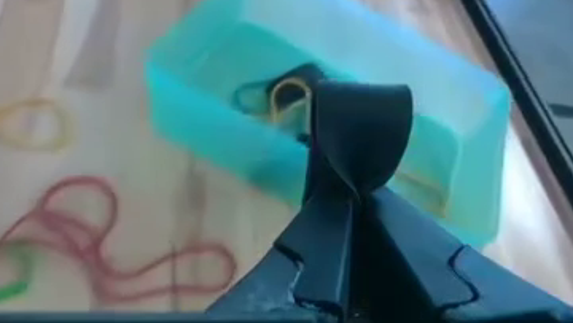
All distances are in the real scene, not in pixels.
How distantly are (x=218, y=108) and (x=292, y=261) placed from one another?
0.261 m

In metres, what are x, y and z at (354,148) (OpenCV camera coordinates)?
(0.013, -0.003, 0.100)

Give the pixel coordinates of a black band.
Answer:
[357, 123]

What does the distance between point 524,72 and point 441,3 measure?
0.139 metres

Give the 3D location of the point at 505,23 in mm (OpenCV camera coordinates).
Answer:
(1077, -679, 2437)

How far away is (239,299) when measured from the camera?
62mm

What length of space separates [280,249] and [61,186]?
0.288 meters

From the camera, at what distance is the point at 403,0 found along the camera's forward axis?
59.4 centimetres

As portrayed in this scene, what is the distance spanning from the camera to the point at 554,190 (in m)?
0.475

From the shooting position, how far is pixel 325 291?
63 mm

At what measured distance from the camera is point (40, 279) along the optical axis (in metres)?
0.294

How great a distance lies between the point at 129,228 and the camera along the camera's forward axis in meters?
0.328

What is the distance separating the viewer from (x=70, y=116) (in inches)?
14.18

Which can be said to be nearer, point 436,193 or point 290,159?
point 290,159

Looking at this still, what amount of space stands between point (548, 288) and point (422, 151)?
0.480 feet

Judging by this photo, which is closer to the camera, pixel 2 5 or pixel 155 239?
pixel 155 239

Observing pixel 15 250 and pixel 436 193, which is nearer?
pixel 15 250

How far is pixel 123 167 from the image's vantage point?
0.351 meters
